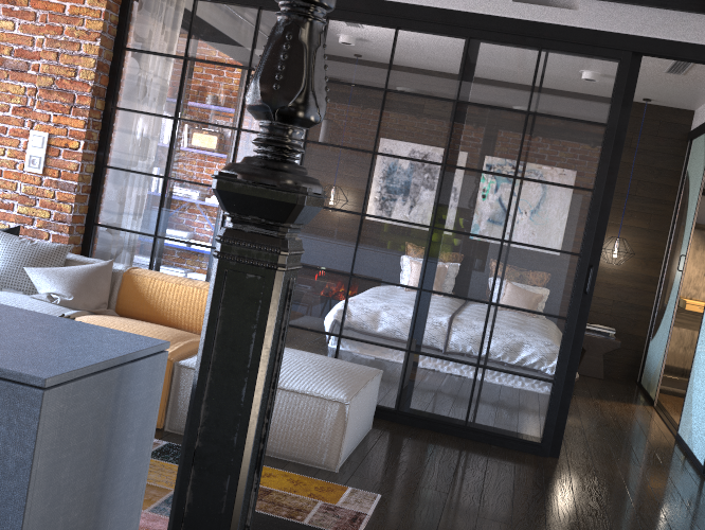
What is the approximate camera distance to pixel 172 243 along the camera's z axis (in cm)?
588

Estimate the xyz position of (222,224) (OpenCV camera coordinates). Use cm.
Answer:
(-81, -25, 581)

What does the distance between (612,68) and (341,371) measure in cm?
231

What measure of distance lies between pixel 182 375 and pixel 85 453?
2.60 metres

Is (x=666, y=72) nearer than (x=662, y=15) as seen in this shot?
No

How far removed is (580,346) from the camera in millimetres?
5479

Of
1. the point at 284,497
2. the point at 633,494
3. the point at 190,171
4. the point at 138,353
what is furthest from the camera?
the point at 190,171

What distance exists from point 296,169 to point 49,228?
428 cm

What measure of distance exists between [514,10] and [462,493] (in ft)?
9.02

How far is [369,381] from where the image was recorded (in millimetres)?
4949

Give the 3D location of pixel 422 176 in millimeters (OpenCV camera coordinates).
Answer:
(415, -523, 5577)

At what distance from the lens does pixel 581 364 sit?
30.1ft

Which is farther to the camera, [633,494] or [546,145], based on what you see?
[546,145]

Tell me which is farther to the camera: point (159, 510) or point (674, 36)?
point (674, 36)

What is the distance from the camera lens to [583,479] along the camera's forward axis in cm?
513

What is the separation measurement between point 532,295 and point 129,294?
2.33m

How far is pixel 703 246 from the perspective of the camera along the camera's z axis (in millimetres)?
9305

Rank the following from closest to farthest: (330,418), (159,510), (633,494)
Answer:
(159,510)
(330,418)
(633,494)

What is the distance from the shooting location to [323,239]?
5.70 metres

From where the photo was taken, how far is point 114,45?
589 cm

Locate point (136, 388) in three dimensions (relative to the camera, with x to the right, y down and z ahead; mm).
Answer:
(-494, 281, 2126)

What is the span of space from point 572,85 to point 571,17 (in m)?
0.38

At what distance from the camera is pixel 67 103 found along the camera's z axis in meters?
5.77
